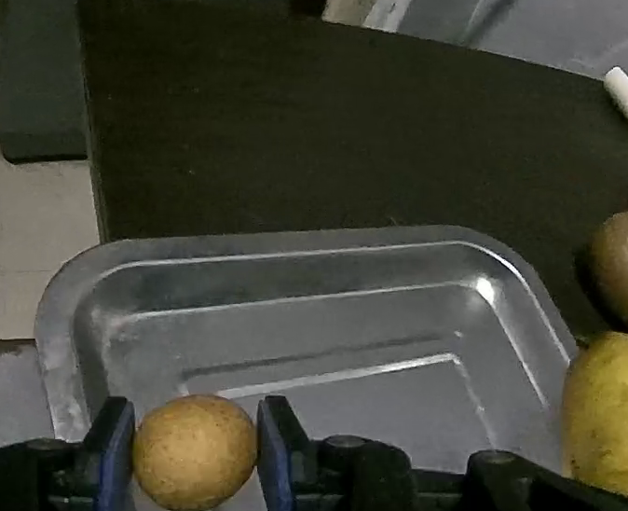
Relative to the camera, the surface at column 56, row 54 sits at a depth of 1078 mm.
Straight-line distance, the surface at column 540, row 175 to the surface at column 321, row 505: 325 mm.
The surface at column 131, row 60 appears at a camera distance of 319 mm.
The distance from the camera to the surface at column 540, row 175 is 392 mm.
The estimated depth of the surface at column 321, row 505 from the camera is 108 mm.
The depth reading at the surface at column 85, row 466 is 106 mm.
